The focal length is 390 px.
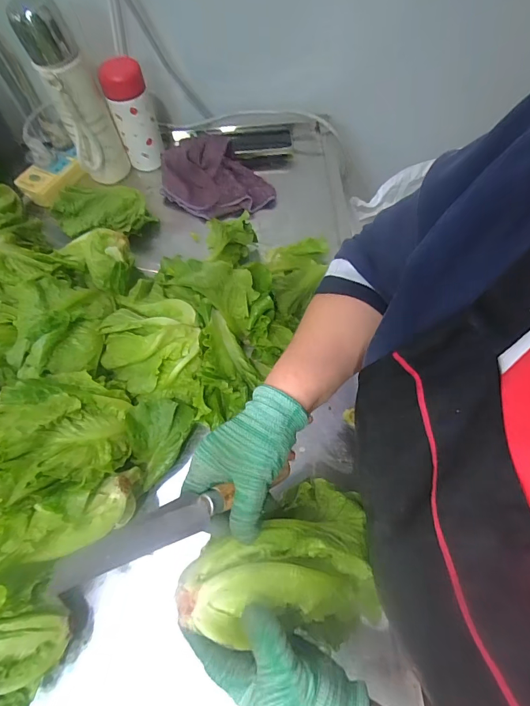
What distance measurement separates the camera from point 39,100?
703 millimetres

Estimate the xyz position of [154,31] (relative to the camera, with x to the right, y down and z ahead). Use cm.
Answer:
(-17.5, -50.9, 62.7)

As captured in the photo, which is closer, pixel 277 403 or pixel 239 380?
pixel 277 403

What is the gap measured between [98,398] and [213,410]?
0.414 ft

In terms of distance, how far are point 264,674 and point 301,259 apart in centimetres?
48.5

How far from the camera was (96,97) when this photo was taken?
600mm

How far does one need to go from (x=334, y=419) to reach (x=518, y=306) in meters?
0.31

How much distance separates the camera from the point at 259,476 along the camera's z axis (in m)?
0.30

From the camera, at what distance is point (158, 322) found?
493 millimetres

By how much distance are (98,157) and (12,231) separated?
0.19m

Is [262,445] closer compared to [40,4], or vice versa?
[262,445]

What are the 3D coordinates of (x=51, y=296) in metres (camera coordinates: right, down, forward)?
(-0.252, -0.066, 0.465)

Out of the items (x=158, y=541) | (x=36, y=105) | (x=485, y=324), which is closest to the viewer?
(x=485, y=324)

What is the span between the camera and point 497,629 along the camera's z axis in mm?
185

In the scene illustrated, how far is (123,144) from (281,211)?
0.962ft

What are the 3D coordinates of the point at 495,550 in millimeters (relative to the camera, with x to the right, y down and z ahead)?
(114, 98, 194)

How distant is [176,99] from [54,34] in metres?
0.24

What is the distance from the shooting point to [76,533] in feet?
1.20

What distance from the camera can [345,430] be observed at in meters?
0.48

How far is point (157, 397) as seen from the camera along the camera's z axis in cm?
47.9

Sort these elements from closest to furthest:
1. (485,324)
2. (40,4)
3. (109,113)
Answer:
(485,324) → (40,4) → (109,113)

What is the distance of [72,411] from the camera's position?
0.41 m

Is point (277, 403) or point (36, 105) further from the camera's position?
point (36, 105)
